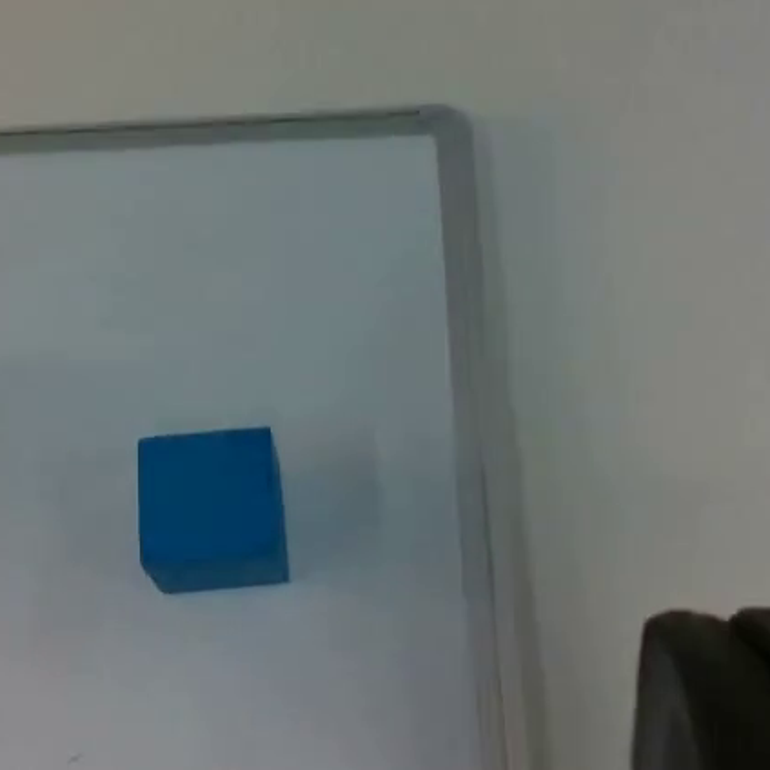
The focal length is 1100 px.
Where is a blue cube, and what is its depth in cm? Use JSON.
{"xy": [213, 533], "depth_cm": 38.3}
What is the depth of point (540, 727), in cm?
39.6
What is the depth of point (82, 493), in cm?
45.2
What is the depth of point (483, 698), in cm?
40.1
